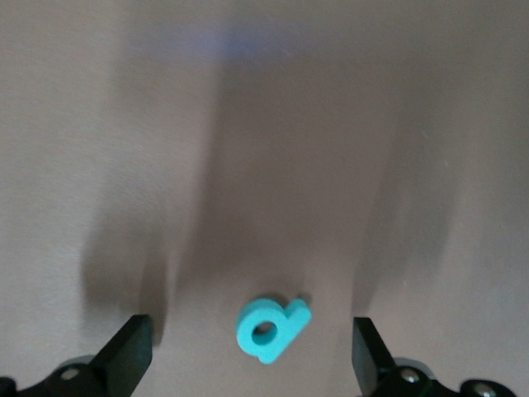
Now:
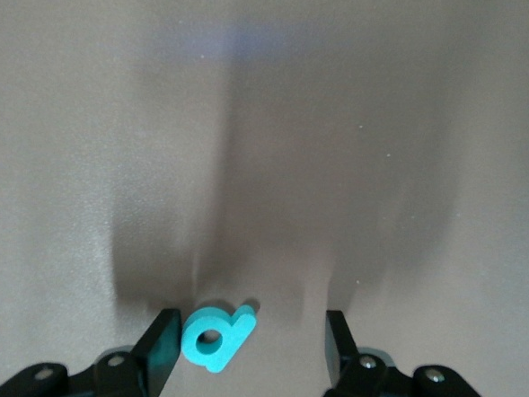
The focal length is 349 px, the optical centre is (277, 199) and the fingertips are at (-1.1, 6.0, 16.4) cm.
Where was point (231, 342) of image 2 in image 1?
[285, 334]
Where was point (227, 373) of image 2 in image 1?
[278, 364]
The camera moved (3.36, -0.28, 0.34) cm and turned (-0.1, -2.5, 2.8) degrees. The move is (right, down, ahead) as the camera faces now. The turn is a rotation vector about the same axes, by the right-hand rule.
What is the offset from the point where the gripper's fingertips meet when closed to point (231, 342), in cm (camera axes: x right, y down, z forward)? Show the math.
Match in image 1: (285, 334)
Lens distortion: small
With the camera's turn undone = (285, 334) rotated by (0.1, 2.5, -2.8) degrees = (307, 333)
Disparity in x = 307 − 231 = 76 px
Pixels from centre = 307 − 277 = 30 px
Depth = (focal length × move right − pixels from centre × move ahead) / disparity = (349 × 3.36 − 30 × 0.34) / 76 = (1172.64 − 10.2) / 76 = 1162.44 / 76 = 15.3 cm
Right of the camera = (x − centre x) × depth / focal length = (231 − 277) × 15.3 / 349 = -2.0 cm
Down from the camera = (y − centre y) × depth / focal length = (342 − 199) × 15.3 / 349 = 6.3 cm
Offset = (right, down, depth) − fingertips = (-2.0, 6.3, 15.3) − (-1.1, 6.0, 16.4) = (-0.9, 0.3, -1.1) cm
Between the fingers? yes
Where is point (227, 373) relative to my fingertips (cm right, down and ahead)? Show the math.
Match in image 1: (278, 364)
Lens distortion: small
With the camera's turn undone = (278, 364) rotated by (0.1, 2.5, -2.8) degrees = (301, 363)
Disparity in x = 301 − 227 = 74 px
Pixels from centre = 301 − 277 = 24 px
Depth = (focal length × move right − pixels from centre × move ahead) / disparity = (349 × 3.36 − 24 × 0.34) / 74 = (1172.64 − 8.16) / 74 = 1164.48 / 74 = 15.7 cm
Right of the camera = (x − centre x) × depth / focal length = (227 − 277) × 15.7 / 349 = -2.2 cm
Down from the camera = (y − centre y) × depth / focal length = (373 − 199) × 15.7 / 349 = 7.8 cm
Offset = (right, down, depth) − fingertips = (-2.2, 7.8, 15.7) − (-1.1, 6.0, 16.4) = (-1.1, 1.8, -0.7) cm
Between the fingers? no
